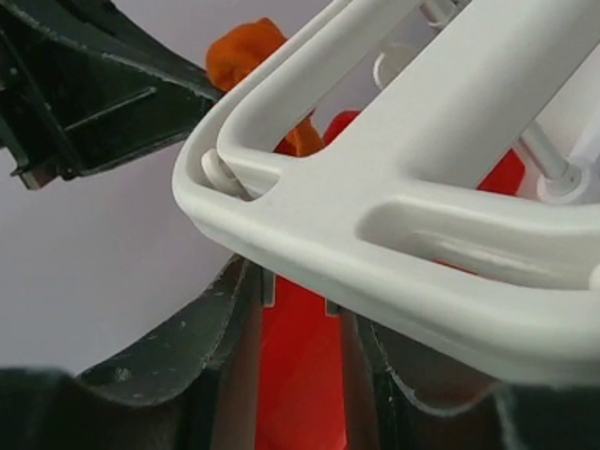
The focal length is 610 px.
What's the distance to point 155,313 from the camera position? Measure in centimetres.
Around 98.3 cm.

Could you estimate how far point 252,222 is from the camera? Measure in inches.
Roughly 4.3 in.

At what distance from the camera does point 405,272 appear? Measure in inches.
3.4 in, roughly.

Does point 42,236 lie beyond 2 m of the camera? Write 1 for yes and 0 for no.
0

